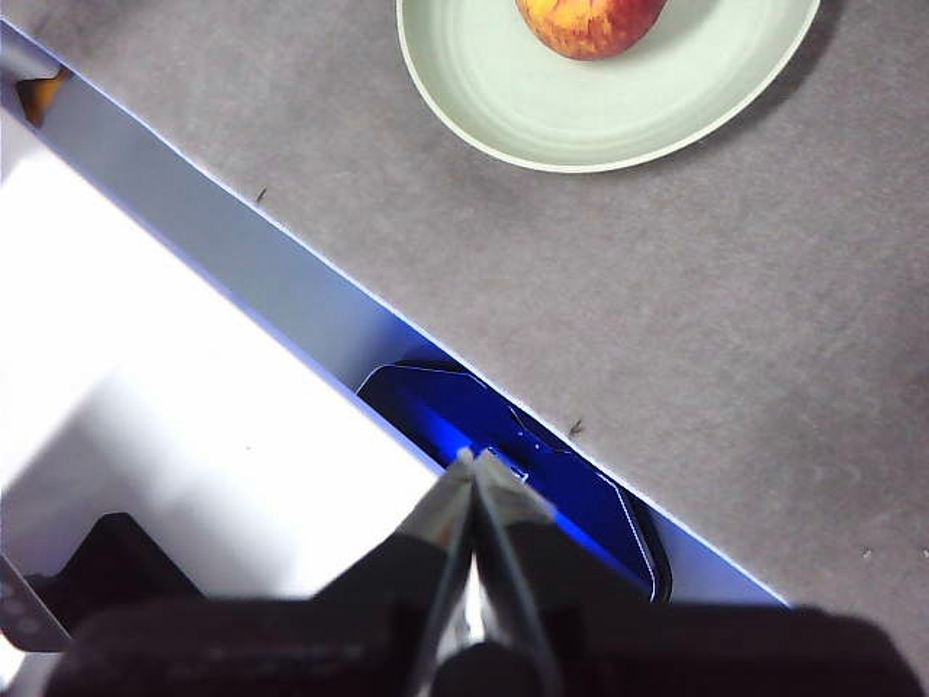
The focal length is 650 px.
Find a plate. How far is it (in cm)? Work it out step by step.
Pixel: (581, 115)
Opposite edges: (417, 87), (767, 87)
Size in the image = 767 - 417 = 350 px
Real size ≈ 16.1 cm
Distance from the camera = focal length * real size / size in the image = 650 * 16.1 / 350 = 29.9 cm
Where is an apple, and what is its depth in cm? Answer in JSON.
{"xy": [587, 22], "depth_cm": 28.0}
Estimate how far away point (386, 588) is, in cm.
8.1
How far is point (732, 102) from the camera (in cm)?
28.8
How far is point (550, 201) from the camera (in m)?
0.324
